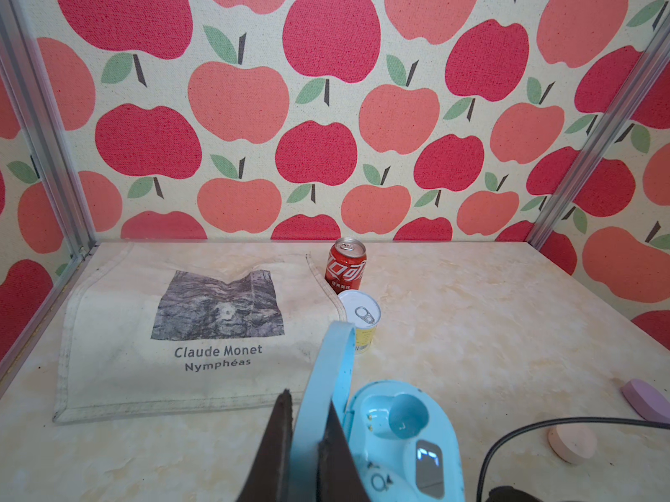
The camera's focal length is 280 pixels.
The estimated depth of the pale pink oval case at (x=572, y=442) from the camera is 35.7 centimeters.
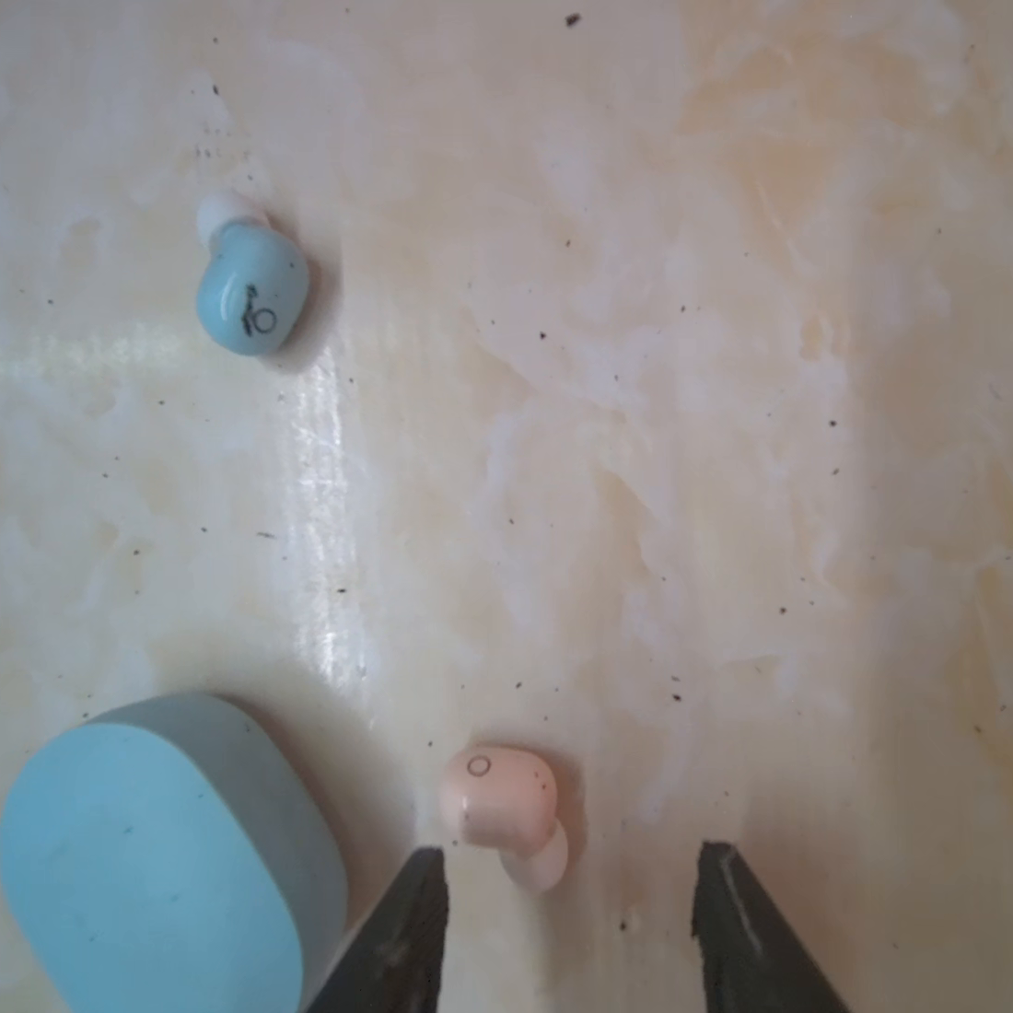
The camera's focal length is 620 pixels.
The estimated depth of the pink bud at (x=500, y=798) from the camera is 11.2 centimeters.
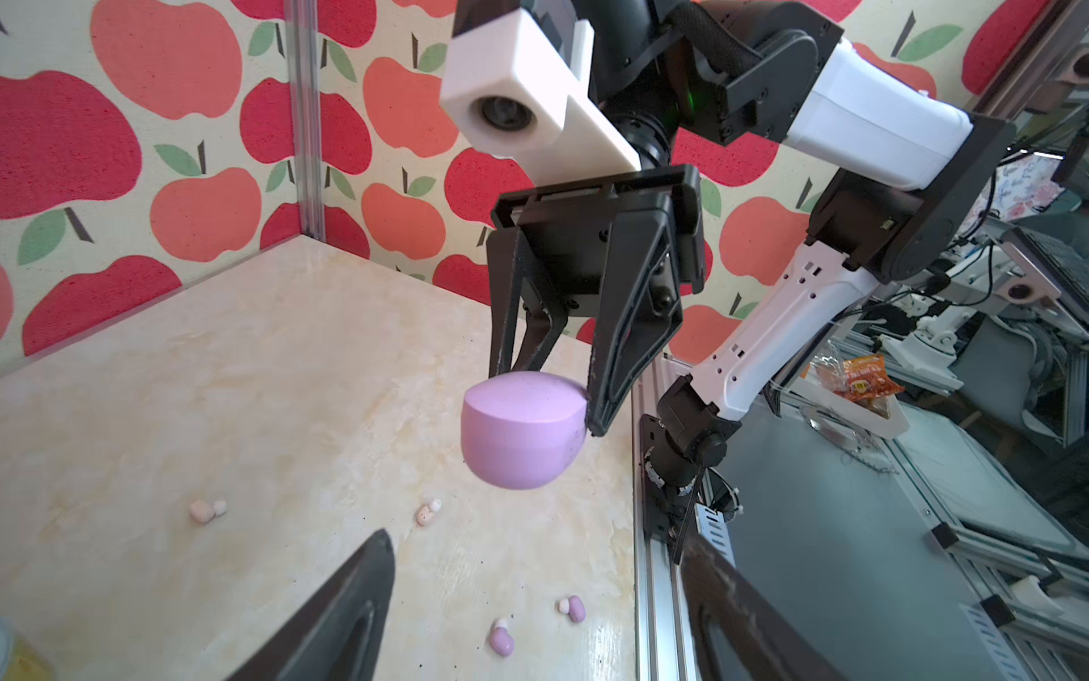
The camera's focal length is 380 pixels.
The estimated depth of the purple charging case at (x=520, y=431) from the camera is 11.5 centimeters.
